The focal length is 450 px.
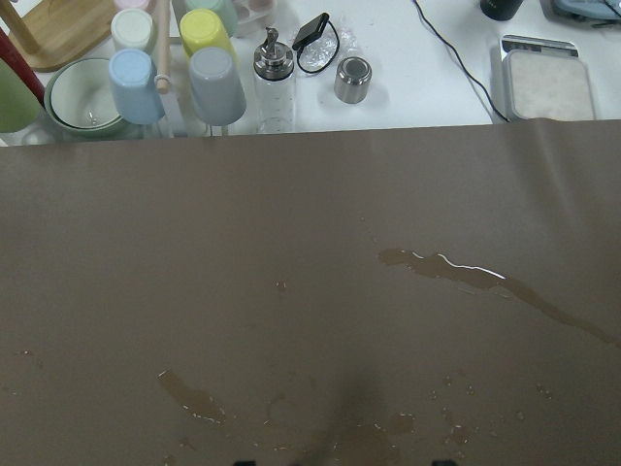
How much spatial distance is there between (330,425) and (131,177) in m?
0.38

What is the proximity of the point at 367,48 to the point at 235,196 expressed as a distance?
414 mm

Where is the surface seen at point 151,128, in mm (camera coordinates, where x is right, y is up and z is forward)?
(-235, 158, 666)

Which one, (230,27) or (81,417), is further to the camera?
(230,27)

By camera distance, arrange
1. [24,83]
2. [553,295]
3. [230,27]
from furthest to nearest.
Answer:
[230,27] → [24,83] → [553,295]

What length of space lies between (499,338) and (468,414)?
0.09 meters

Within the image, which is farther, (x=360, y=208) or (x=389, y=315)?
(x=360, y=208)

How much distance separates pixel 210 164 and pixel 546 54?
61.0cm

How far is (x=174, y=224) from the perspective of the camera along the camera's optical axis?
1.791 ft

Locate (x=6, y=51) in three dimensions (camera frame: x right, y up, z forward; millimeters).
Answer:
(-389, 234, 572)

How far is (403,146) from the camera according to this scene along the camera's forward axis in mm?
606

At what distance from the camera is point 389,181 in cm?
58.6

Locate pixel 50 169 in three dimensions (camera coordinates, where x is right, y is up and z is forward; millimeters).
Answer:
(-323, 82, 560)

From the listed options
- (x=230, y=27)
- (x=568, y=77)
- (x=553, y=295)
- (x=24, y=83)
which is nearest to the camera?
(x=553, y=295)

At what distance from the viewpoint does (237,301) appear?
20.45 inches

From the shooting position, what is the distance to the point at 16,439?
455 millimetres

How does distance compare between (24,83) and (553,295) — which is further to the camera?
(24,83)

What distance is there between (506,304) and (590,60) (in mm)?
566

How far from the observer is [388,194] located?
22.80 inches

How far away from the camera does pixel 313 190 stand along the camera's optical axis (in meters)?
0.57

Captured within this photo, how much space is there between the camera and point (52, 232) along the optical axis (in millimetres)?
533

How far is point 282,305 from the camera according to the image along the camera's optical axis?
522mm

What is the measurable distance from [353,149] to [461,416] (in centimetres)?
34.5
